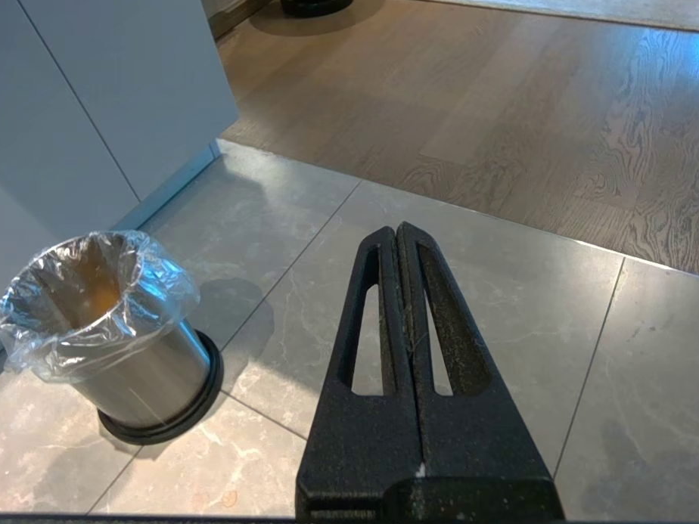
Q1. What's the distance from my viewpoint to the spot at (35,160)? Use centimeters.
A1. Its depth is about 85.5 cm.

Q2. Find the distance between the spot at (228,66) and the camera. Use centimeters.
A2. Estimated at 166.0 cm.

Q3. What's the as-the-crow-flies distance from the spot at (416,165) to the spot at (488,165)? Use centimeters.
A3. Close to 17.0 cm.

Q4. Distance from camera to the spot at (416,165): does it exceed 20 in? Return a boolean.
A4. True

